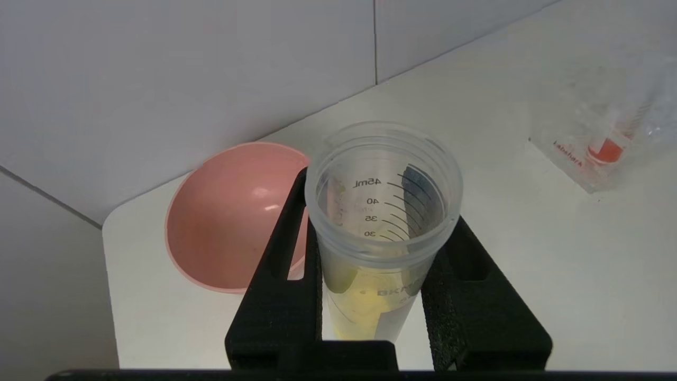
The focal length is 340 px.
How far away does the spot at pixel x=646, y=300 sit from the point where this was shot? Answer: It's roughly 29.8 cm from the lens.
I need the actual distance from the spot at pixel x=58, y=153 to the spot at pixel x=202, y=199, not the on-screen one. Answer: Just about 13.5 cm.
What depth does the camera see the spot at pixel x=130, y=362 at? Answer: It's roughly 32.9 cm from the lens.
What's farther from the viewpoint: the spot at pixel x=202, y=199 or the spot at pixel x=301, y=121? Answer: My answer is the spot at pixel x=301, y=121.
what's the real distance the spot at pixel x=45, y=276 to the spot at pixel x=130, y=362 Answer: Roughly 20.0 cm.
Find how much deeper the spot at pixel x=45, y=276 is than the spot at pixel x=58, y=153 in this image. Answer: About 11.0 cm further away.
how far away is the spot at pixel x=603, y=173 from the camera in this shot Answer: Roughly 34.0 cm from the viewpoint.
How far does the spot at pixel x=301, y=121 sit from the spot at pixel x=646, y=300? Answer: The distance is about 39.7 cm.
